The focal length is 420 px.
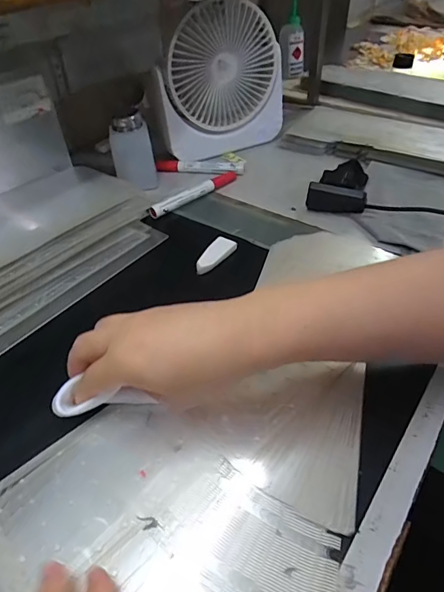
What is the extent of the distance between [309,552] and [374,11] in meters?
1.648

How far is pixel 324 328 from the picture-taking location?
259 mm

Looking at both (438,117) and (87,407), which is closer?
(87,407)

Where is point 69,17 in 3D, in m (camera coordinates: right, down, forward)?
(-0.124, -0.227, 0.336)

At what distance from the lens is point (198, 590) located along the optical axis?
235mm

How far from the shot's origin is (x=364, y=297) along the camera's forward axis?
26.3 cm

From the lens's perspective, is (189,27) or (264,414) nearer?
(264,414)

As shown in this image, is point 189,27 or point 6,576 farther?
point 189,27

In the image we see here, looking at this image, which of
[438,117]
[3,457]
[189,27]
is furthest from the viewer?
[438,117]

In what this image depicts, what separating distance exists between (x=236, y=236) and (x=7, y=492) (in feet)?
1.085

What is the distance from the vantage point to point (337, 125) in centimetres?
66.5

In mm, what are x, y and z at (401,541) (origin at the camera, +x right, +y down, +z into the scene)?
(109, 149, 254)

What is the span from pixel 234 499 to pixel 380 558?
92 millimetres

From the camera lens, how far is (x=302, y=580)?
0.789ft

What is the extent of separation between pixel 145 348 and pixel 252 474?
11.1 centimetres

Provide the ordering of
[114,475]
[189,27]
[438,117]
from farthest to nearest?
1. [438,117]
2. [189,27]
3. [114,475]

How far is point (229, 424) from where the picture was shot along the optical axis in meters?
0.307

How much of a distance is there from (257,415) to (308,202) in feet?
0.999

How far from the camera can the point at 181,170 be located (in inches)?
24.40

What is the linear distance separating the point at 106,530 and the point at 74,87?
2.141 ft

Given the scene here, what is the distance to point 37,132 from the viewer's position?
1.636ft

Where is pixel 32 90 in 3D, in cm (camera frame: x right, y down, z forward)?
(-21.5, -23.4, 47.2)

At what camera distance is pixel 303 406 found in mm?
315
